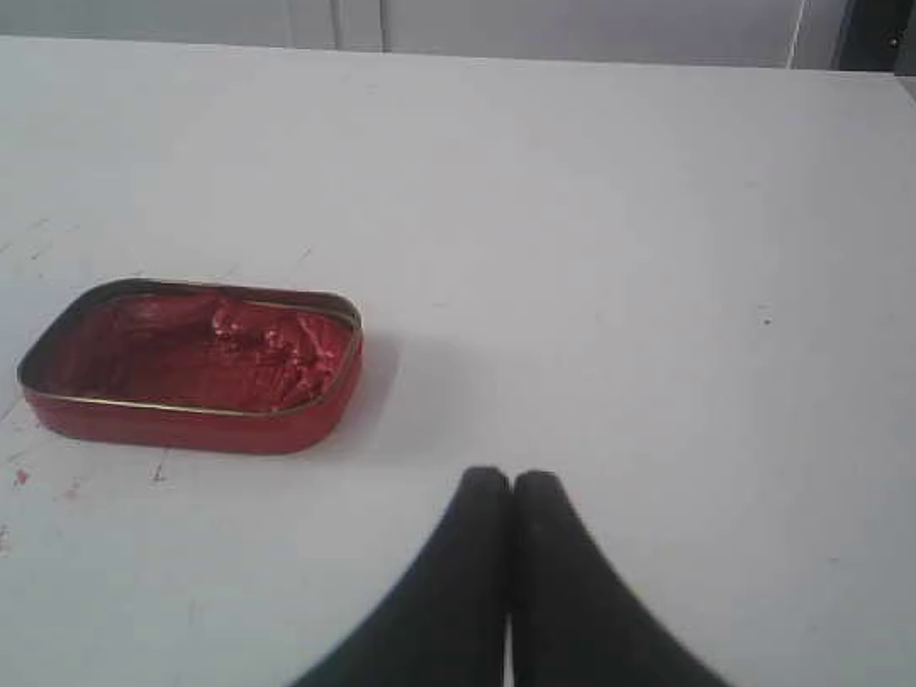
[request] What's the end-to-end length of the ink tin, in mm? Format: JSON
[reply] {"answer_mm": 134}
